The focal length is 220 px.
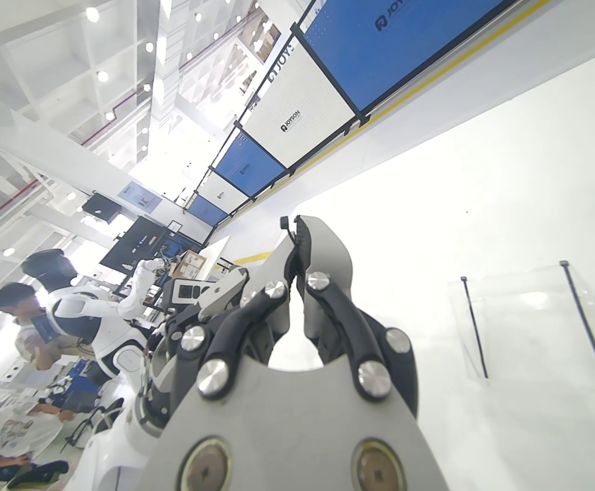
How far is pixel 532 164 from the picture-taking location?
27.1 centimetres

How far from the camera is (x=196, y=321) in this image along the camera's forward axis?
18.3 cm

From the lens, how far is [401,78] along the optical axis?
1.891m

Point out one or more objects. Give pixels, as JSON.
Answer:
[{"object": "thin black plastic zip tie", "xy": [284, 223]}, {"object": "clear plastic sheet", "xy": [520, 334]}]

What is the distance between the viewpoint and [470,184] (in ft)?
1.054

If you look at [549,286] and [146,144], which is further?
[146,144]

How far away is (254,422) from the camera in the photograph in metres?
0.049

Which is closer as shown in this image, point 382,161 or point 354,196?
point 354,196

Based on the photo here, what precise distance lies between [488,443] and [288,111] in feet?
9.088

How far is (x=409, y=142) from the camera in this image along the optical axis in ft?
4.996

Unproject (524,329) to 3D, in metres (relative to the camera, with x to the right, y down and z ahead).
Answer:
(0.214, 0.092, 0.202)

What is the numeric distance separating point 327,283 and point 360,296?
30.5 centimetres

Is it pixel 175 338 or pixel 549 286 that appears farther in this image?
pixel 549 286

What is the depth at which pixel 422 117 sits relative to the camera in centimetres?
155.1

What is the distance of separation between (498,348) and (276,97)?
2.729m

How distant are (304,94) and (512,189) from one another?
8.002ft

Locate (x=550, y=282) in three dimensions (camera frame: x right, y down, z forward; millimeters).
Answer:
(244, 48, 206)

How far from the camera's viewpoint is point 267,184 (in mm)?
3390
